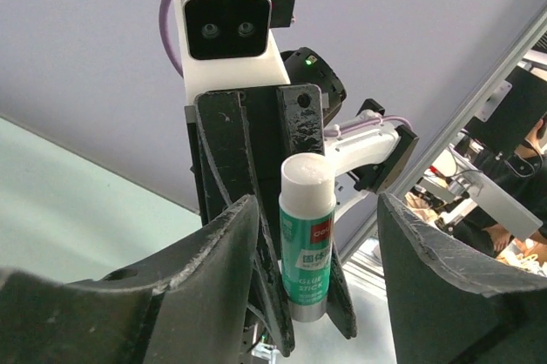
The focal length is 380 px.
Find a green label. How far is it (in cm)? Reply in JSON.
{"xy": [304, 233], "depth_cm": 13.4}
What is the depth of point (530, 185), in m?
1.527
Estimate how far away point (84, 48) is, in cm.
75.6
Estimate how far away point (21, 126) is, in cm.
77.6
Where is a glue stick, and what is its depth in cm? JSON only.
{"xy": [307, 200], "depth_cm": 12.6}
